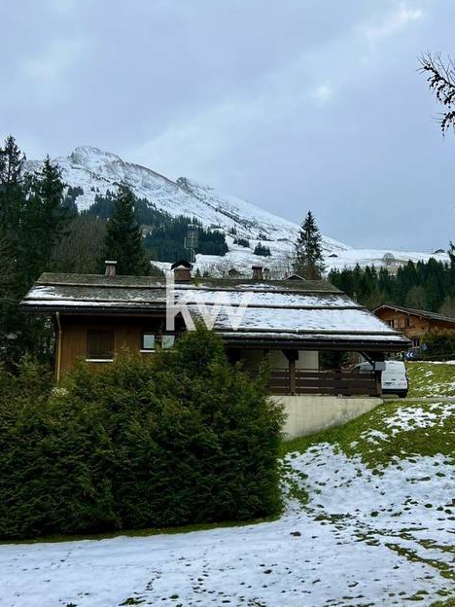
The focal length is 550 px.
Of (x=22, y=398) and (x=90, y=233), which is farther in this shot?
(x=90, y=233)

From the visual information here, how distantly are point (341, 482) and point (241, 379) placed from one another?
4175mm

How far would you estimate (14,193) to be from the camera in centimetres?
4524

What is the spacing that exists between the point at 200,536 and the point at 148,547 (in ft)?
3.99

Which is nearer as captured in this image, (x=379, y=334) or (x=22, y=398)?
(x=22, y=398)

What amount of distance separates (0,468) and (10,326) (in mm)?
24731

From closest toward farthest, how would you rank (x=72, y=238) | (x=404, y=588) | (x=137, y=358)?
1. (x=404, y=588)
2. (x=137, y=358)
3. (x=72, y=238)

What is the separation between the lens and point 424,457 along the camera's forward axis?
15097 mm

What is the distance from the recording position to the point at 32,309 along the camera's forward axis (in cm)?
2005

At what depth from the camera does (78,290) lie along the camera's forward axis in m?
23.1

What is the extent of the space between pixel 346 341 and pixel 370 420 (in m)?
2.98

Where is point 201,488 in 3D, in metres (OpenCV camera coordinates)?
(-0.60, 4.27, 12.76)

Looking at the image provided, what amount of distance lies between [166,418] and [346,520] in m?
4.58

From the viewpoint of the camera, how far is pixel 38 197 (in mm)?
45245

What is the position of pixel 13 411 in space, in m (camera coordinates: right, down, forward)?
(-4.95, 2.50, 12.62)

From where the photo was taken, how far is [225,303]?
75.6 feet

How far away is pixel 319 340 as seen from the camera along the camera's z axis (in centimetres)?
1968

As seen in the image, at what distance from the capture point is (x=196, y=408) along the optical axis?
43.4 ft

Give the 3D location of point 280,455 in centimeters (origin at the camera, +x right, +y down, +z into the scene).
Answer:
(167, 481, 1755)

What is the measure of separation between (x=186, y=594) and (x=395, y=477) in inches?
335

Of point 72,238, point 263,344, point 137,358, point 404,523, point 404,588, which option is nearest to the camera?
point 404,588

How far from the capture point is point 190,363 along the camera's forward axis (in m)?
14.0

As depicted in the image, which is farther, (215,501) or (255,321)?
(255,321)
